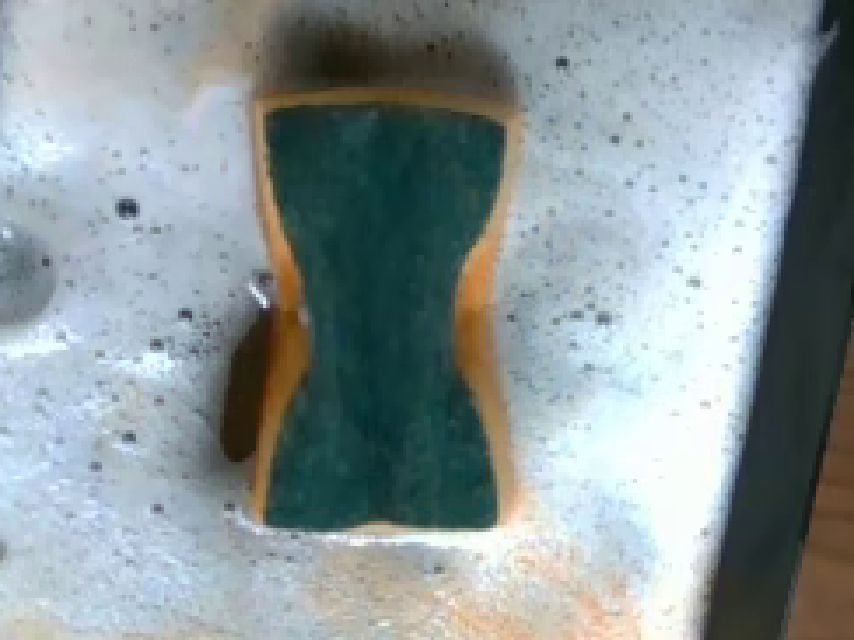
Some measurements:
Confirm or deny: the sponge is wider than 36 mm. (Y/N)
Y

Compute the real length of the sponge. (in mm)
90 mm

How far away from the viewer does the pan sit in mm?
260 mm

